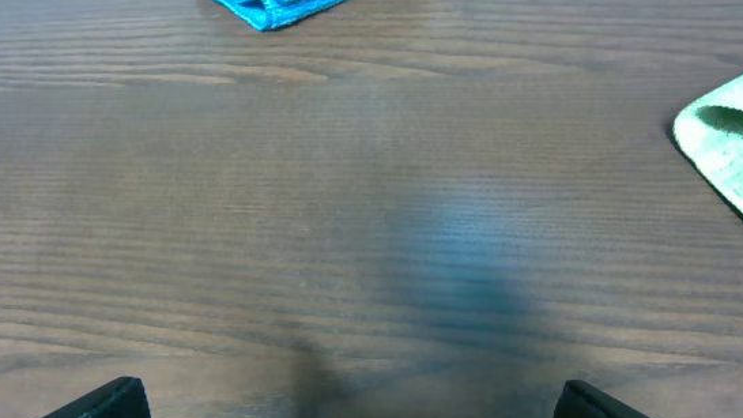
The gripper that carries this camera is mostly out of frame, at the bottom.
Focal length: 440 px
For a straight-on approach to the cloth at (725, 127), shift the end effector 19.3 centimeters to the right and 2.8 centimeters up.
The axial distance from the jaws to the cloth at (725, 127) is 15.5 centimeters.
